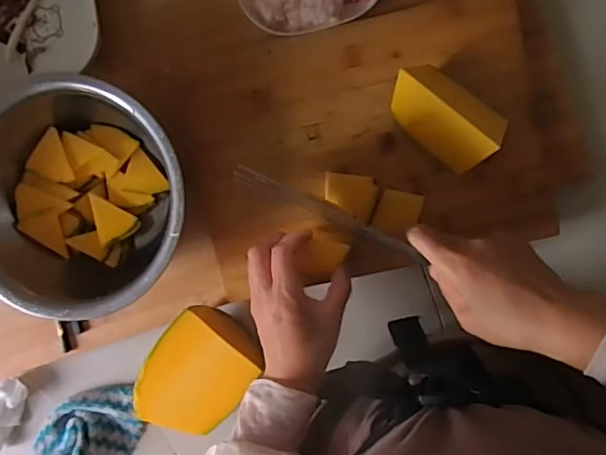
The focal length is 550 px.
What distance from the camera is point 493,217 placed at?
493 mm

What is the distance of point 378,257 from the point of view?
0.507 m

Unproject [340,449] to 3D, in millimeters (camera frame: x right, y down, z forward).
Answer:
(31, 178, 432)

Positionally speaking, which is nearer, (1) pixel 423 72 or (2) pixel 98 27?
(1) pixel 423 72

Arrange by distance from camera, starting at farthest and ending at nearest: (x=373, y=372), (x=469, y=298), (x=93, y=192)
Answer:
(x=93, y=192) > (x=373, y=372) > (x=469, y=298)

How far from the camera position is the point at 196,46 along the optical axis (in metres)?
0.539

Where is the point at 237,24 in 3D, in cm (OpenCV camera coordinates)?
(-6.1, -19.5, 53.1)

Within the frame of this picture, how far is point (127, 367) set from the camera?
1.946 feet

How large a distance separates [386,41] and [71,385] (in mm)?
479

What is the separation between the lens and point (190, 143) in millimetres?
540

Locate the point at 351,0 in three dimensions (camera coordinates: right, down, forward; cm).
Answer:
(4.7, -21.5, 51.8)

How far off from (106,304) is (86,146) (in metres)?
0.158

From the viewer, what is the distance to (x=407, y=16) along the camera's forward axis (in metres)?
0.504

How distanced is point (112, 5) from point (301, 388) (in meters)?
0.402

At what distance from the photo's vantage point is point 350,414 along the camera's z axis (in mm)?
446

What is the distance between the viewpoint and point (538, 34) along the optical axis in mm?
492

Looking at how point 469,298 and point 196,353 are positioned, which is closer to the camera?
point 469,298

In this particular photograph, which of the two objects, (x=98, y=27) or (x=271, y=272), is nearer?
(x=271, y=272)

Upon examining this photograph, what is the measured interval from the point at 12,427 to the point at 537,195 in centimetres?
59.6

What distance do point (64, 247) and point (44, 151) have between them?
9.6 centimetres

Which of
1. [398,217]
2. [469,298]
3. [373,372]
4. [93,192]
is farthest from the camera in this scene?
[93,192]

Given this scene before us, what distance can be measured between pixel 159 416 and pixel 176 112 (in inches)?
11.59

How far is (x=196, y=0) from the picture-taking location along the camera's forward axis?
536 mm
